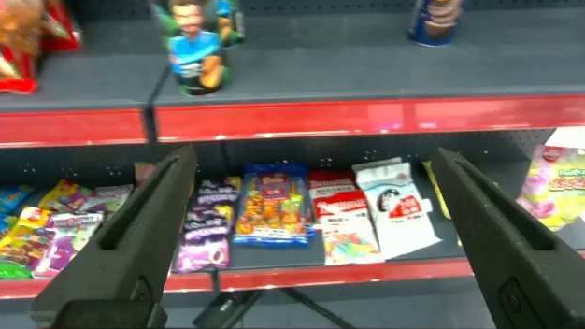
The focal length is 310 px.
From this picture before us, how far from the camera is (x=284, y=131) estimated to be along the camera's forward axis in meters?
0.363

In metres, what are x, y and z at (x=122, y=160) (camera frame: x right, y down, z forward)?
(-0.440, -0.010, 0.797)

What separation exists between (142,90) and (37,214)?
1.913 ft

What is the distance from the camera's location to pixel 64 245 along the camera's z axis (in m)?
0.679

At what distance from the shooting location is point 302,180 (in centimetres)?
77.0

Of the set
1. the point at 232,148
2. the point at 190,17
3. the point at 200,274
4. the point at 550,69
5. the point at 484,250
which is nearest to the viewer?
the point at 484,250

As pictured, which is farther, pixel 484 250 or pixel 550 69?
pixel 550 69

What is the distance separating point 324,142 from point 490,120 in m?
0.444

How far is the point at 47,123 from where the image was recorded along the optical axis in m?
0.359

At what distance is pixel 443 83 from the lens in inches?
14.84

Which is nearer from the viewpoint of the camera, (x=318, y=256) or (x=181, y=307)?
(x=318, y=256)

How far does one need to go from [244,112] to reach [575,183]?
712 mm

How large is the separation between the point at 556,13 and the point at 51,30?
2.830 feet

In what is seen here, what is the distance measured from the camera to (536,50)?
1.470 feet

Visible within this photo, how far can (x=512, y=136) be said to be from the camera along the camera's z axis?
2.667 feet

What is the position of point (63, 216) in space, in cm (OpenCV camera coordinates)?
(-53.9, 12.2, 71.7)

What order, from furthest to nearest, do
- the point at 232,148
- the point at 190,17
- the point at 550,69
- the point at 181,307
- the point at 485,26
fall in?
the point at 181,307
the point at 232,148
the point at 485,26
the point at 550,69
the point at 190,17

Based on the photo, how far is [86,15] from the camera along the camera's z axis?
1.825ft

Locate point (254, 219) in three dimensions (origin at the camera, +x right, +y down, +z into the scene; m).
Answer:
(-0.084, 0.123, 0.687)

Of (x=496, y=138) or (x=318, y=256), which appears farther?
(x=496, y=138)

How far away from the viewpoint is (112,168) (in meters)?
0.811

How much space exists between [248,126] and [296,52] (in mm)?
161

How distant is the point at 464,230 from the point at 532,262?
31 mm
